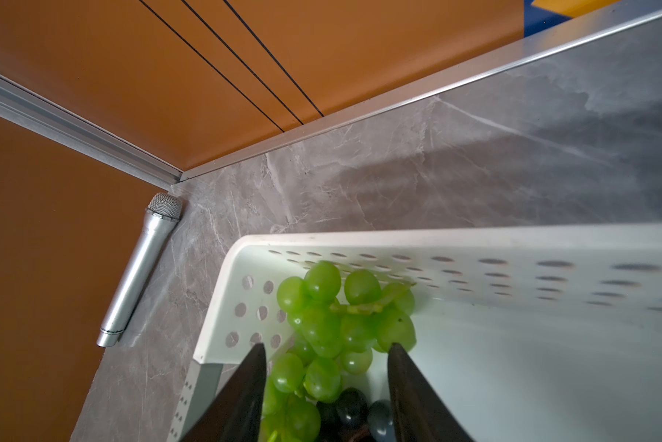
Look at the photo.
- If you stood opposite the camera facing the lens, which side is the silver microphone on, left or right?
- right
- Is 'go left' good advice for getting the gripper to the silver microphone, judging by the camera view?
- yes
